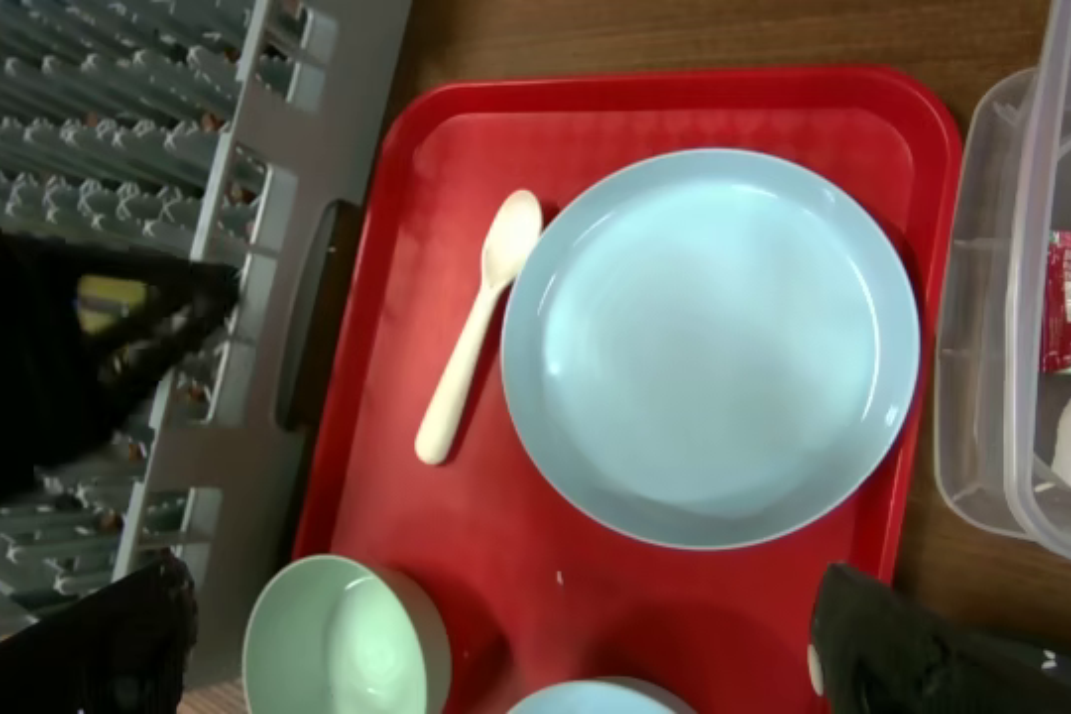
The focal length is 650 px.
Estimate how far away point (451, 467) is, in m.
0.360
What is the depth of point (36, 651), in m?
0.065
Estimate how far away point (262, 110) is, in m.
0.346
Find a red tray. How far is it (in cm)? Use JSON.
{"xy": [570, 601], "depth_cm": 32.1}
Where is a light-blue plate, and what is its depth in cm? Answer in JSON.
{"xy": [711, 340], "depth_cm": 30.7}
